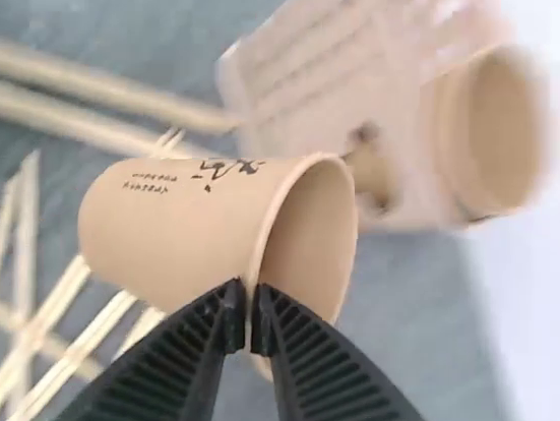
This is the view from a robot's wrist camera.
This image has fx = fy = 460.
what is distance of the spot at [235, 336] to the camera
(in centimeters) The depth is 11.8 centimeters.
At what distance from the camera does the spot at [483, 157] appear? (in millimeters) About 237 millimeters from the camera.
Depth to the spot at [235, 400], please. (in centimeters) The depth is 32.5 centimeters.
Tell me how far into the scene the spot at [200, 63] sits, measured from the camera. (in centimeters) Estimated at 32.6 centimeters.
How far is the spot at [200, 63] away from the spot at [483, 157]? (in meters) Just about 0.199 meters.
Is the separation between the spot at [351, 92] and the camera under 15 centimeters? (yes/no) no
